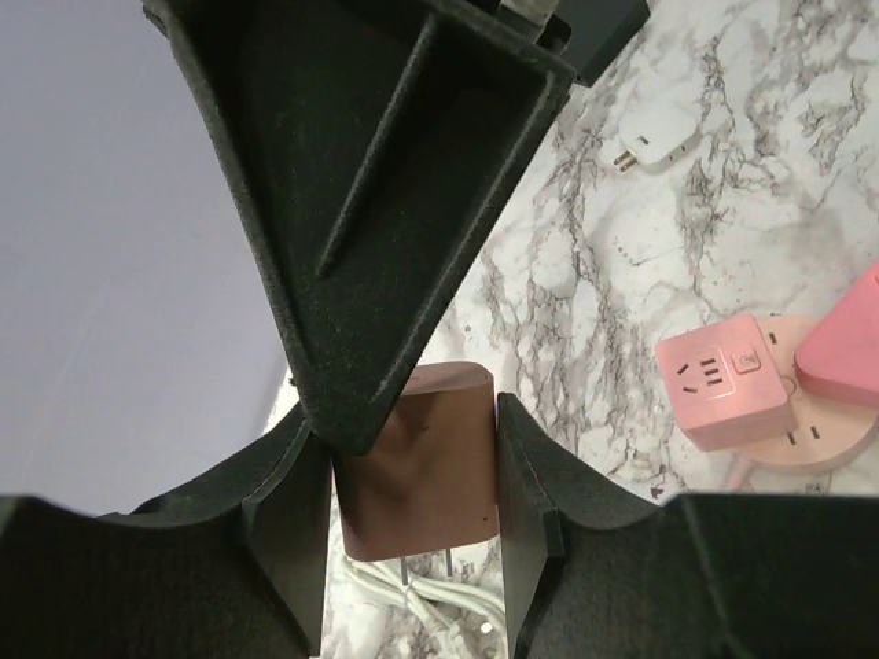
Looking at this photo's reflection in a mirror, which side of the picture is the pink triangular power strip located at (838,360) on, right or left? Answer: left
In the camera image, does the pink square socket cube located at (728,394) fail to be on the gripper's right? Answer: no
